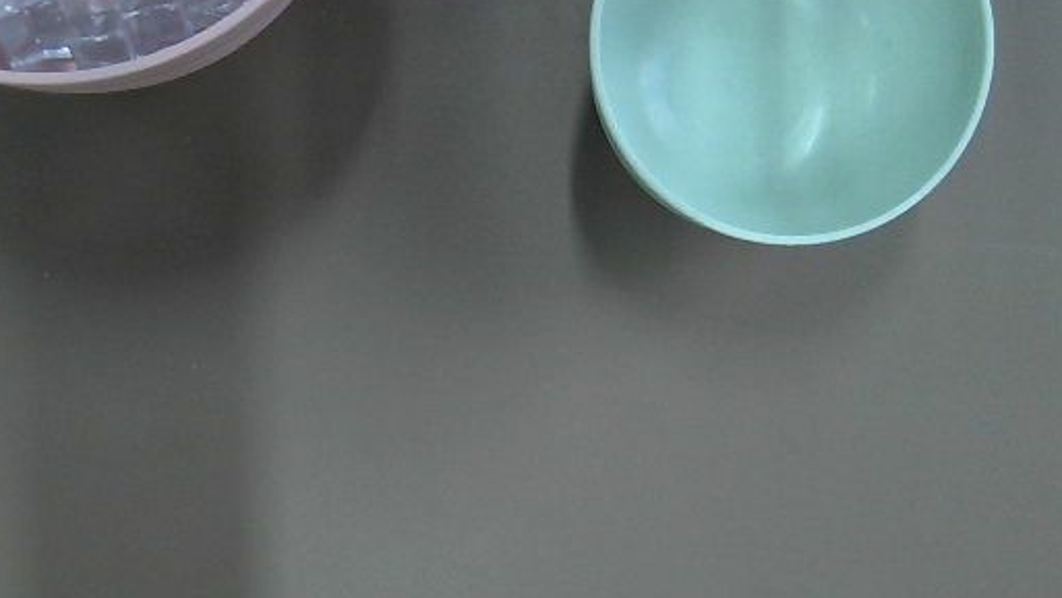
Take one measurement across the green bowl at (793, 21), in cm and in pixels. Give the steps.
Actual size ≈ 13.7 cm
Edge pixels: (591, 57), (992, 57)
Size in pixels = 992 - 591 = 401 px
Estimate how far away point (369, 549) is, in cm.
37.8
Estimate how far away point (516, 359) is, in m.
0.378
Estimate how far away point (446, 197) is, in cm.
37.7
